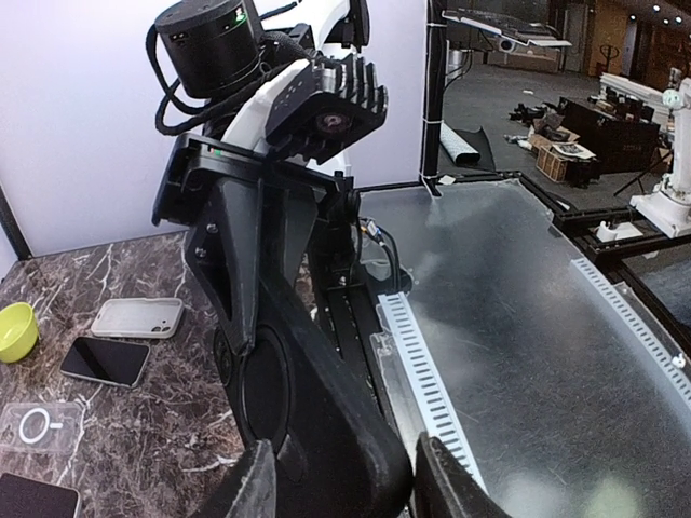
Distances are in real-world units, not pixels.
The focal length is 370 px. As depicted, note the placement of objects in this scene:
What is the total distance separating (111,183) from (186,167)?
2.181 feet

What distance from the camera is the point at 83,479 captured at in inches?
12.01

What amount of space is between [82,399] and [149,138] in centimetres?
49.9

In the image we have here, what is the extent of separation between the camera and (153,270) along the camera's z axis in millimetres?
609

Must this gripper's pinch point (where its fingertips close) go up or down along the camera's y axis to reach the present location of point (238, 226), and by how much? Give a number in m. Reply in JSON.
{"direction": "up", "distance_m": 0.070}

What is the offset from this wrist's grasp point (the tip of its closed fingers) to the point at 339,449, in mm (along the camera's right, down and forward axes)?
(-2, -1, 3)

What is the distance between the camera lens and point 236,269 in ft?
0.522

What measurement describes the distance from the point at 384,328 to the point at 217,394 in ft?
0.760

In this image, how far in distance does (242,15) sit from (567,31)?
7078 mm

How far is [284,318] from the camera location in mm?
136

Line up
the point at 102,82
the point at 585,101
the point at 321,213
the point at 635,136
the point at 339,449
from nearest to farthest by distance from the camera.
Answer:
the point at 339,449 < the point at 321,213 < the point at 102,82 < the point at 635,136 < the point at 585,101

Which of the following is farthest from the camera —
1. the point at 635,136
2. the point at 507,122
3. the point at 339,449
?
the point at 507,122

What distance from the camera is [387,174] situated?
0.803m

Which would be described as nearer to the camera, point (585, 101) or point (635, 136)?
point (635, 136)

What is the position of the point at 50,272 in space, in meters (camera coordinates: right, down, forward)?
(-0.600, 0.025, 0.616)

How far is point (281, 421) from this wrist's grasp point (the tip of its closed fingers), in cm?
3.9

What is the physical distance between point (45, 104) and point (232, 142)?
0.705 metres

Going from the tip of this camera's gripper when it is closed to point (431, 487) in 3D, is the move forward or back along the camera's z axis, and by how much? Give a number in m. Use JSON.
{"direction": "back", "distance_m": 0.018}

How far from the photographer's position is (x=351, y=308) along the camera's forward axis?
1.708ft

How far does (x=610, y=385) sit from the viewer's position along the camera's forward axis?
14.69 inches

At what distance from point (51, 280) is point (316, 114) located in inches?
29.11

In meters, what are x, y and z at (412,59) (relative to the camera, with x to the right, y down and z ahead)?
(0.150, -0.393, 0.644)

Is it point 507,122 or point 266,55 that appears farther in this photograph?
point 507,122

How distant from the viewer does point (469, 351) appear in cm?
44.6

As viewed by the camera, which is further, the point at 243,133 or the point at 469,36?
the point at 469,36

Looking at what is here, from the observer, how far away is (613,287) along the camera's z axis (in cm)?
51.6

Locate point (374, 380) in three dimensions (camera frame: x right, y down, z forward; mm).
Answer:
(45, 143, 425)
